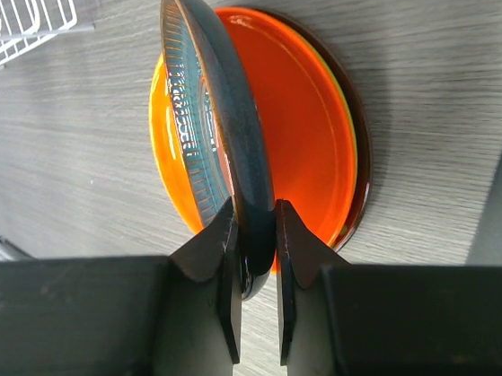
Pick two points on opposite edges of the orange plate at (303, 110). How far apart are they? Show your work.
True size ≈ 11.0 cm
Edges: (267, 14), (338, 235)
Apparent size = sqrt((338 - 267)^2 + (235 - 14)^2) = 232 px
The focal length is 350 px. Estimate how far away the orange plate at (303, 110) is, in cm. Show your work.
Distance from the camera = focal length * true size / apparent size = 350 * 11.0 / 232 = 16.6 cm
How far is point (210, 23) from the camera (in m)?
0.112
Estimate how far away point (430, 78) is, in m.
0.157
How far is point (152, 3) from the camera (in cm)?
25.1
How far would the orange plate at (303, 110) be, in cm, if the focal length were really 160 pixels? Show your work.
Distance from the camera = focal length * true size / apparent size = 160 * 11.0 / 232 = 7.6 cm
